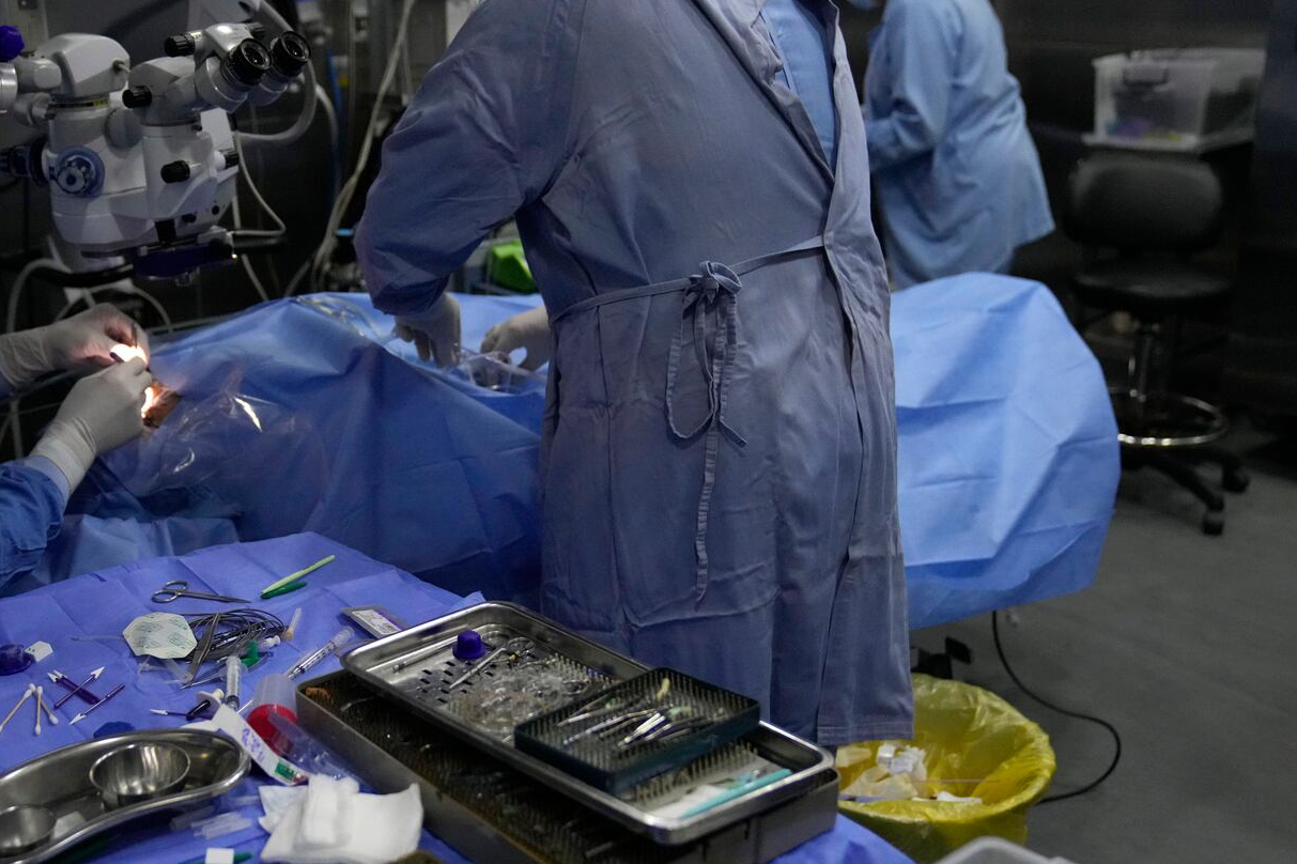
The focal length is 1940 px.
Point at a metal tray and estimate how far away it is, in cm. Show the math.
Pixel: (550, 821)
Endpoints: (304, 724), (832, 827)
Apparent span = sqrt((832 - 304)**2 + (827 - 724)**2) = 538 px
Real span ~ 43.7 cm
Distance = focal length * real span / apparent span = 1940 * 43.7 / 538 = 157.6 cm
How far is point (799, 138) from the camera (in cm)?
214.0
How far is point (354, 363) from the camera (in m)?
2.51
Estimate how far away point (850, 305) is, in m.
2.19
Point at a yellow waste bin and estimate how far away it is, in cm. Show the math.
Pixel: (957, 768)
Endpoints: (860, 822), (1040, 728)
Apparent span = sqrt((1040 - 860)**2 + (822 - 728)**2) = 203 px
Real span ~ 28.3 cm
Distance = focal length * real span / apparent span = 1940 * 28.3 / 203 = 270.5 cm
